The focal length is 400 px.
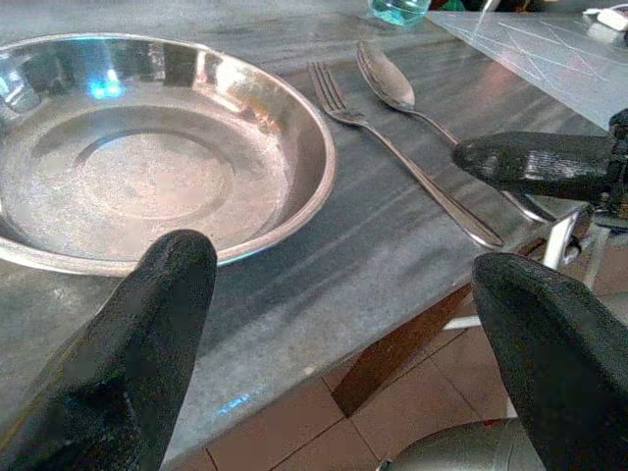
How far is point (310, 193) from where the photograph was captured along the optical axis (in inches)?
7.29

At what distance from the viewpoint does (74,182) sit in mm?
173

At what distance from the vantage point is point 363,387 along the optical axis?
2.486 ft

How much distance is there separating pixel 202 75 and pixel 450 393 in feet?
3.15

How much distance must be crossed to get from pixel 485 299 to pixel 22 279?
0.15 m

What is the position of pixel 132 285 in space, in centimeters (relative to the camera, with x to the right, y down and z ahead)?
(-3.4, 0.9, 7.3)

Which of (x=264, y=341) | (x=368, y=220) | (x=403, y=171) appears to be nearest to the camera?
(x=264, y=341)

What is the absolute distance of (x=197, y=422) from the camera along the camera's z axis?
127mm

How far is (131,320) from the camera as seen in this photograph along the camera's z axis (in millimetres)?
64

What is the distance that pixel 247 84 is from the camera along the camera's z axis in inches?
8.82

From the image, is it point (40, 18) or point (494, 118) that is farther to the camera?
point (494, 118)

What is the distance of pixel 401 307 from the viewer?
0.581ft

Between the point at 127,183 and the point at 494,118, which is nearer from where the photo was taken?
the point at 127,183

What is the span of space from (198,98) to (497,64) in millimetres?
348

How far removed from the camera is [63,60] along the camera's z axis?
193 millimetres

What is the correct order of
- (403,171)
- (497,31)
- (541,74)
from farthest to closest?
(497,31)
(541,74)
(403,171)

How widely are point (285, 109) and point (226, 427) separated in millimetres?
160

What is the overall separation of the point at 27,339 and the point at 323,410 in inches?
31.79

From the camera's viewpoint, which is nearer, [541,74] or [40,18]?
[40,18]

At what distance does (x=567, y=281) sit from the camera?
3.02 inches

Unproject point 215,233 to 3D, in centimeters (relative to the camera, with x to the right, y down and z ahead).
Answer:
(-4.5, -0.1, 17.6)

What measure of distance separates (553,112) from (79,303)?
16.20 inches

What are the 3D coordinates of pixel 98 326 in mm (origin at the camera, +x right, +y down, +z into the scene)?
(-35, 15, 64)
